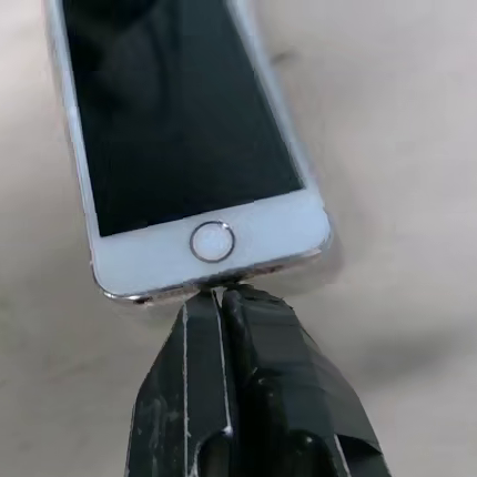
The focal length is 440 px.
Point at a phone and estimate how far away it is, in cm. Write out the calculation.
Position in the image: (199, 189)
Endpoints: (75, 154), (286, 113)
Span in pixels = sqrt((286 - 75)^2 + (154 - 113)^2) = 215 px
Physical span ≈ 5.7 cm
Distance from the camera = focal length * physical span / span in pixels = 440 * 5.7 / 215 = 11.7 cm
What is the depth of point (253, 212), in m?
0.105
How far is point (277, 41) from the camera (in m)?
0.125
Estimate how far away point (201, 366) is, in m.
0.067
